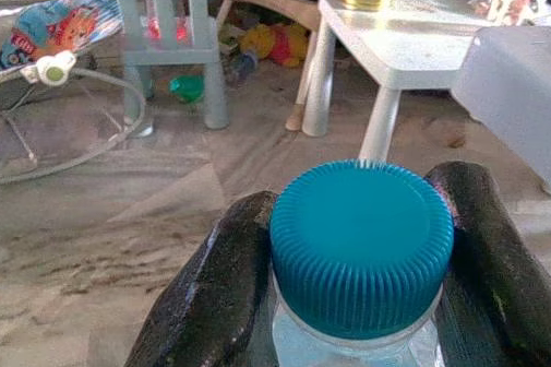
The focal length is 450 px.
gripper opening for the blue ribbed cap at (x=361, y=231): 2.8 cm
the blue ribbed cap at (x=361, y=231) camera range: 7.1 cm
